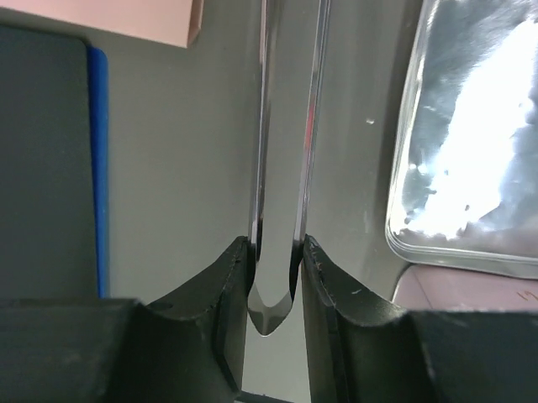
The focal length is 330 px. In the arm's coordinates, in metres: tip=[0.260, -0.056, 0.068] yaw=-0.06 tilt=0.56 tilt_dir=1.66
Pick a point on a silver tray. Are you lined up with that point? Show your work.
Silver tray: pixel (462, 210)
Going straight down, the gripper lands at: (284, 204)
Error right in the image ≈ 0.104 m
Error up in the image ≈ -0.001 m
Image right, in the arm's axes = (cos(yaw), sin(yaw)) = (cos(-0.06), sin(-0.06)) = (0.998, -0.060)
Image up, in the arm's axes = (-sin(yaw), cos(yaw)) = (0.060, 0.998)
Move = error right × image right + error up × image up = 0.104 × (0.998, -0.060) + (-0.001) × (0.060, 0.998) = (0.104, -0.007) m
New position = tip + move = (0.260, -0.056) + (0.104, -0.007) = (0.364, -0.063) m
Length of the move = √(0.104² + (-0.007)²) = 0.104 m
Lined up (within 0.02 m)? 0.104 ≥ 0.02, so no
